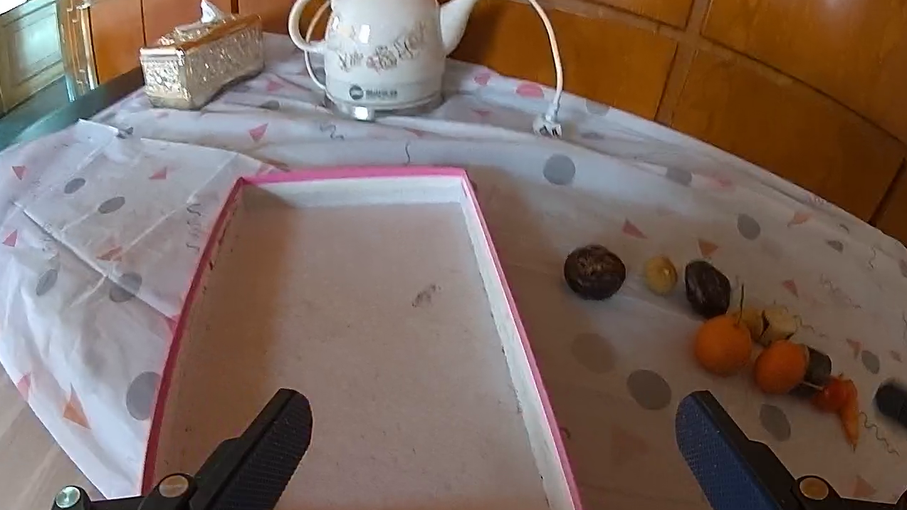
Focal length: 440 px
the dark shrivelled fruit at (593, 270) width (real) = 4.1 centimeters
the pink-edged shallow box at (359, 289)–the dark shrivelled fruit at (593, 270) distance = 15.6 centimeters
line length the tissue box at (217, 51) to the white kettle at (387, 45) = 27.6 centimeters
